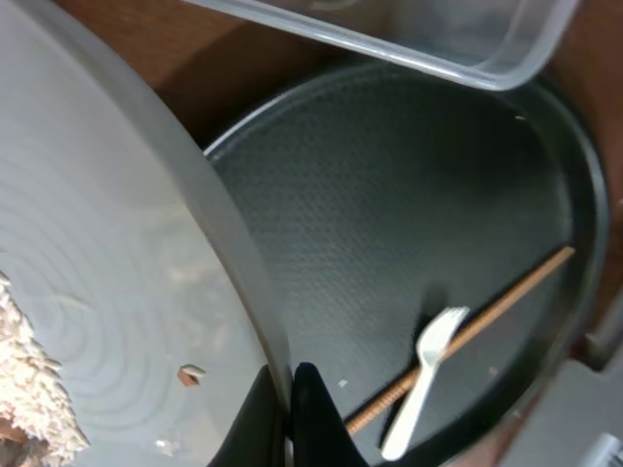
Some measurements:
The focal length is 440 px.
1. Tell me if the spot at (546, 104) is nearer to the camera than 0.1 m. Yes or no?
no
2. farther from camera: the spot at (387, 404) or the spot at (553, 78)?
spot at (387, 404)
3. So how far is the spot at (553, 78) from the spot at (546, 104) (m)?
0.018
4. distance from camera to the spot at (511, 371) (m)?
0.398
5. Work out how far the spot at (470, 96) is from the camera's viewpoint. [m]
0.257
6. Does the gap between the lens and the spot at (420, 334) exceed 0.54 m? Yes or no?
no
